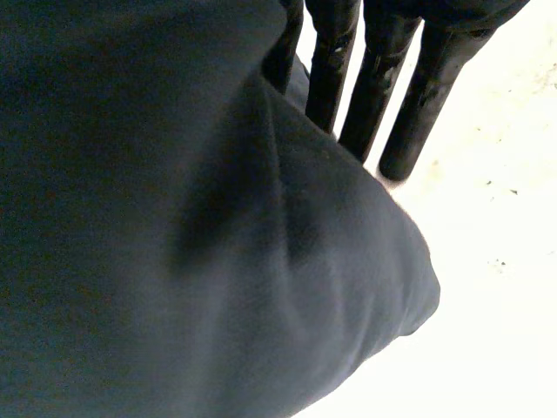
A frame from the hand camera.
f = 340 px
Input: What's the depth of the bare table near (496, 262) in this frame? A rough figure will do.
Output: 56 centimeters
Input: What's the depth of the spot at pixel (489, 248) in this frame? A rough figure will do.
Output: 56 centimeters
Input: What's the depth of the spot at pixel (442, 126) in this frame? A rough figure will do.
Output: 62 centimeters
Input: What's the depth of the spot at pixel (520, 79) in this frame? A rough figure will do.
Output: 56 centimeters
